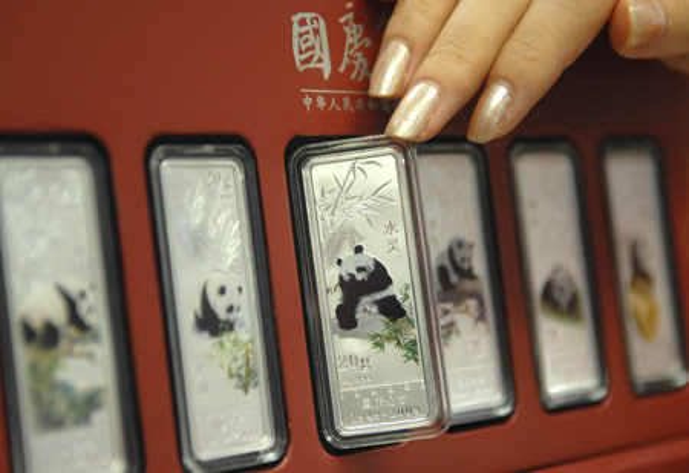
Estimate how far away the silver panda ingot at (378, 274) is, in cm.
37.2
